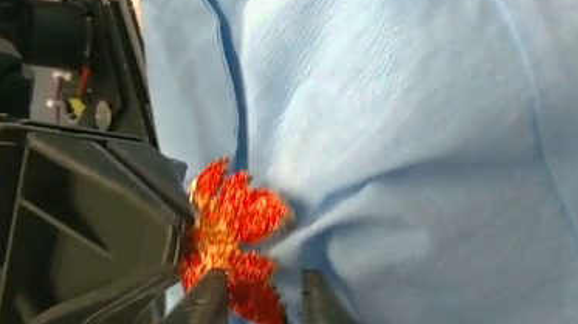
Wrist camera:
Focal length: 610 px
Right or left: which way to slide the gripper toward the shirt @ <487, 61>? Right.
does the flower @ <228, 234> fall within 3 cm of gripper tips Yes.
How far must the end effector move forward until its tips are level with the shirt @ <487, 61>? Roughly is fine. 5 cm.
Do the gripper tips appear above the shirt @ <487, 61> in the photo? No.
